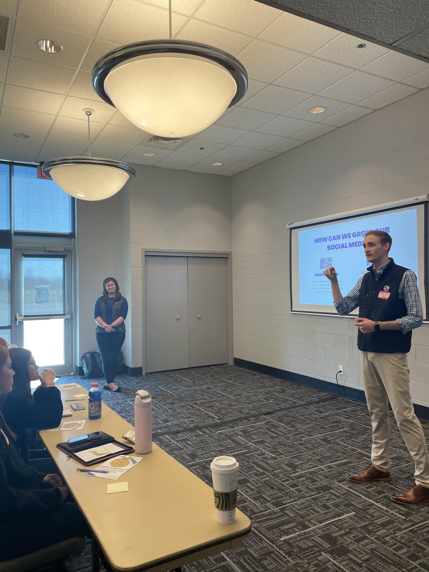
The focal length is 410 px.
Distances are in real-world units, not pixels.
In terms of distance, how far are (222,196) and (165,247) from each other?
1.40 meters

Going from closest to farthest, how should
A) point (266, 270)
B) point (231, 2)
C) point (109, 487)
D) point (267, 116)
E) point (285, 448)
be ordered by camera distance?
point (109, 487), point (231, 2), point (285, 448), point (267, 116), point (266, 270)

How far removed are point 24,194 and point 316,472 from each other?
221 inches

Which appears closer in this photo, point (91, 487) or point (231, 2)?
point (91, 487)

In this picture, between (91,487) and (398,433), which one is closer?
(91,487)

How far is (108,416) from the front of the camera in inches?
92.0

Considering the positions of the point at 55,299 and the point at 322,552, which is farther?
the point at 55,299

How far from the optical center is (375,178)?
4496mm

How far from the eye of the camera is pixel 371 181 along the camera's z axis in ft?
14.9

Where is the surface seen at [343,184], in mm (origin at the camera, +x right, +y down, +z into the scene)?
(1546, -1215, 4906)

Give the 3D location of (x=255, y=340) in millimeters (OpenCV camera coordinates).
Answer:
(656, 866, 6543)

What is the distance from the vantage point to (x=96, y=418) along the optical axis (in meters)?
2.29

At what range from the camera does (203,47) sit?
68.7 inches

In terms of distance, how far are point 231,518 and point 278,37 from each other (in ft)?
10.8

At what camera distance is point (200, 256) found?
690 centimetres

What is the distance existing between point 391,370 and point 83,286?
16.6 feet

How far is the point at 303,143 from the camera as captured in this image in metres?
5.52

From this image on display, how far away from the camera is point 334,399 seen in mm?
4793

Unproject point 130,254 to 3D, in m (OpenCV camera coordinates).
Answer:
(-1.28, -0.47, 6.26)

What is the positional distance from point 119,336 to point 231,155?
9.97 ft

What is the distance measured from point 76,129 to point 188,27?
2.31 meters

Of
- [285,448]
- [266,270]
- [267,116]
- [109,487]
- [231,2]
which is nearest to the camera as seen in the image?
[109,487]

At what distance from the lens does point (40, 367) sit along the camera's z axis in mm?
6414
